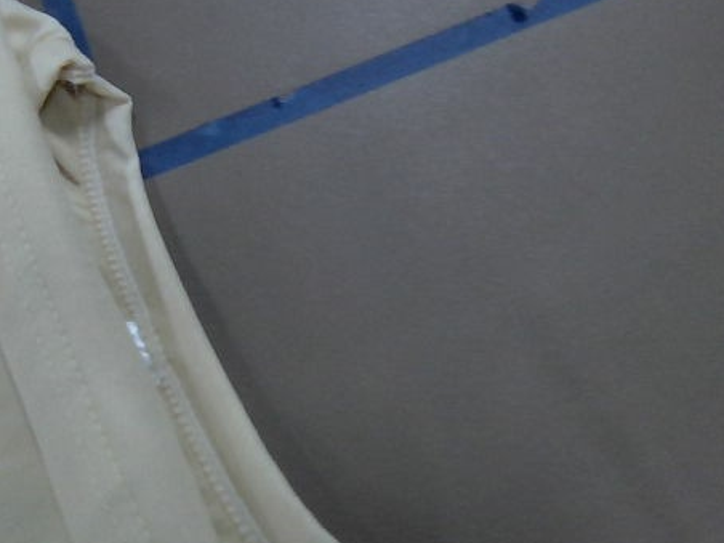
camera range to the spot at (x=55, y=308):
7.3 inches
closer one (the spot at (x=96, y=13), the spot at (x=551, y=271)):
the spot at (x=551, y=271)
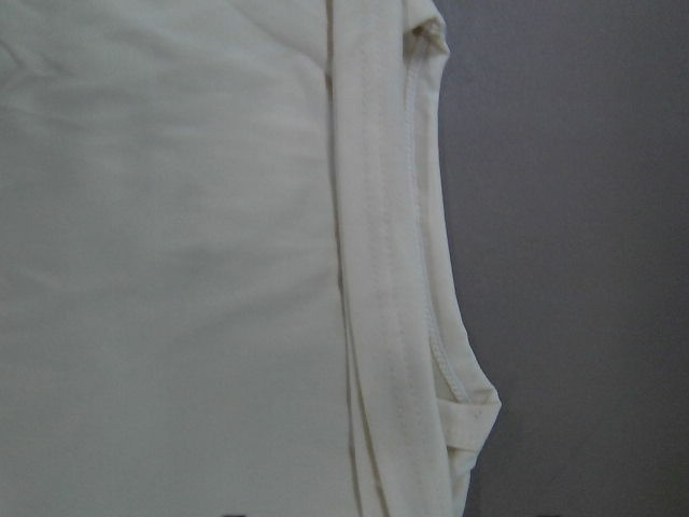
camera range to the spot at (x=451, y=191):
8.8 inches
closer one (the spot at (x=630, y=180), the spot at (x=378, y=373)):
the spot at (x=378, y=373)
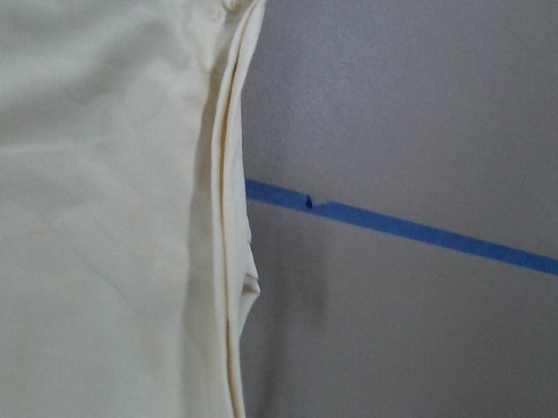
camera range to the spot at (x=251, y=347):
7.9 inches
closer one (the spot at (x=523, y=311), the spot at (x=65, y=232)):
the spot at (x=65, y=232)
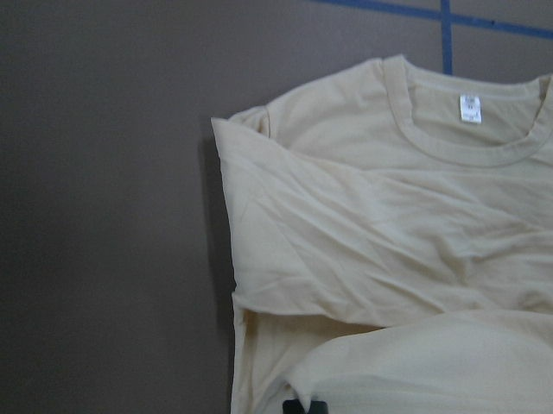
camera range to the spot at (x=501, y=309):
12.7 inches
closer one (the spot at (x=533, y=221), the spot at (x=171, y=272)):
the spot at (x=171, y=272)
